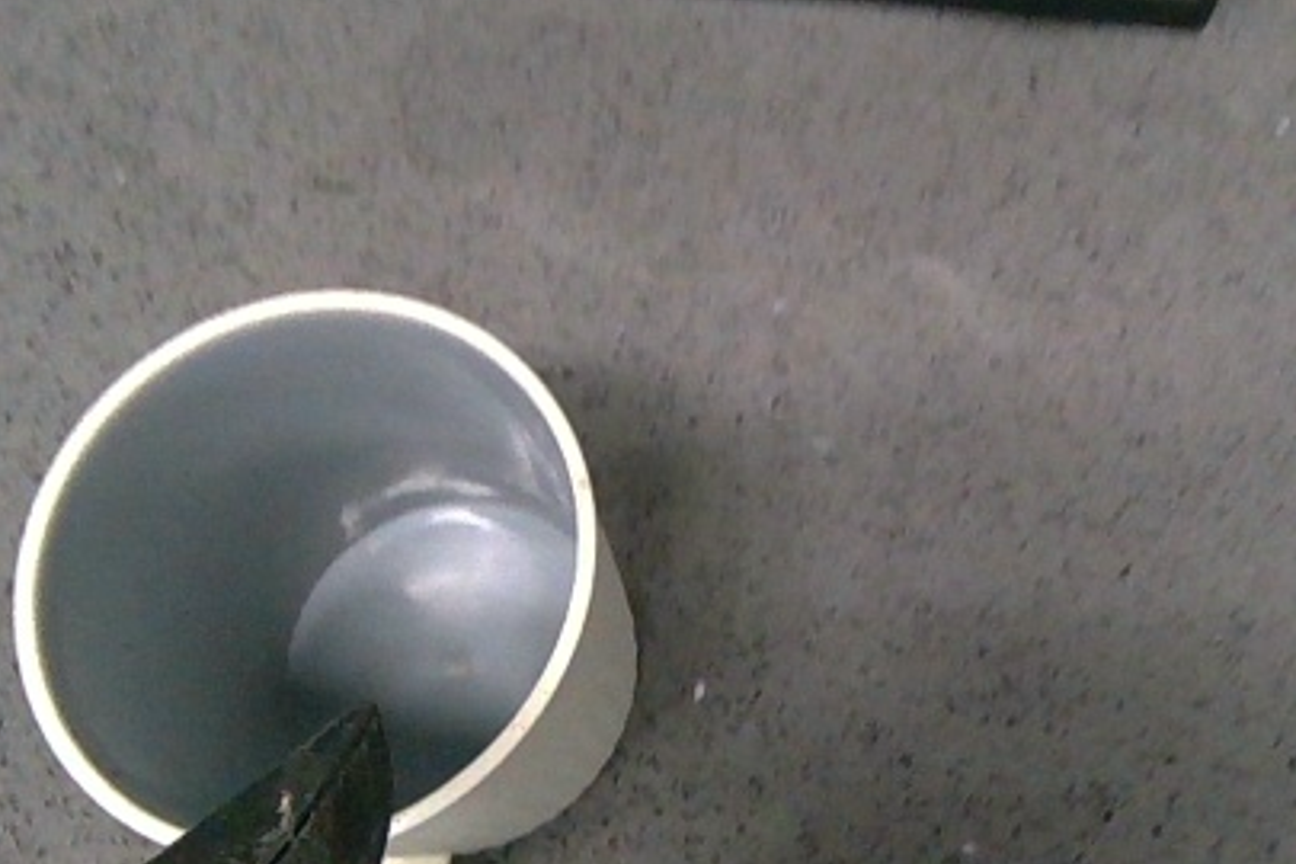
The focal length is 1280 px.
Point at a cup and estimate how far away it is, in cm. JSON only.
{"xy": [321, 513], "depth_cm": 25.8}
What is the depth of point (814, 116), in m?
0.315
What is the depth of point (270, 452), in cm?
22.3
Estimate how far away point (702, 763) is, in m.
0.262
